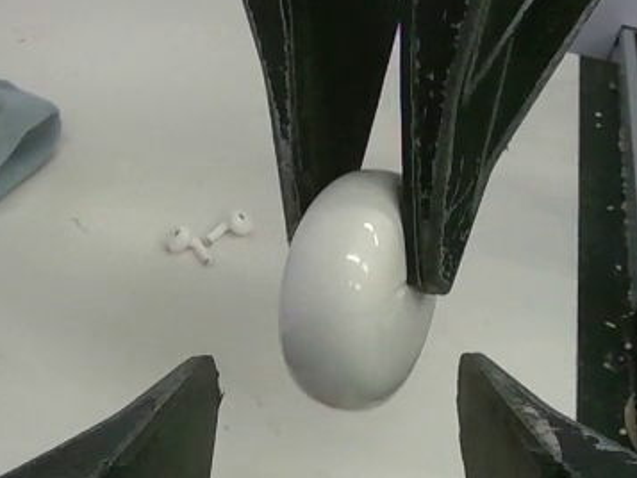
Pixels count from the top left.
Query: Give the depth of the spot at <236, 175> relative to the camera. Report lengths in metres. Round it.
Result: Roughly 0.48 metres.
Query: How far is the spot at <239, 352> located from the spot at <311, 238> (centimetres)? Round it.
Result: Best guess: 26 centimetres.
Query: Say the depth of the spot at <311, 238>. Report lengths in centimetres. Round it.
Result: Roughly 13 centimetres from the viewpoint.
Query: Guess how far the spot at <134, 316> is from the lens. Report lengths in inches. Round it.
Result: 15 inches or so.
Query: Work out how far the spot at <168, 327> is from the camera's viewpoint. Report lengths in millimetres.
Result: Estimated at 379 millimetres.
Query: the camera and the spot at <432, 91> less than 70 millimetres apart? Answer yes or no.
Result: no
